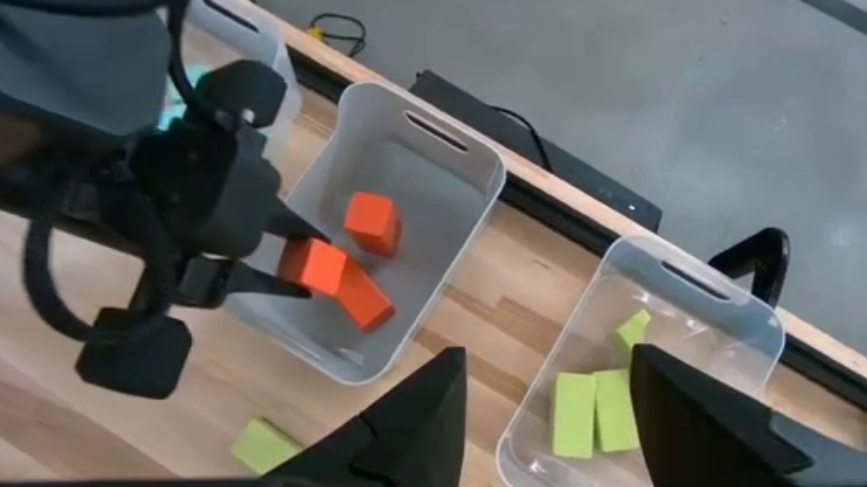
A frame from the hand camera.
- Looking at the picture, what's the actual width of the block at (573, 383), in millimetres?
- Approximately 31 mm.
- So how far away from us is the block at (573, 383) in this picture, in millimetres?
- Approximately 408 mm.
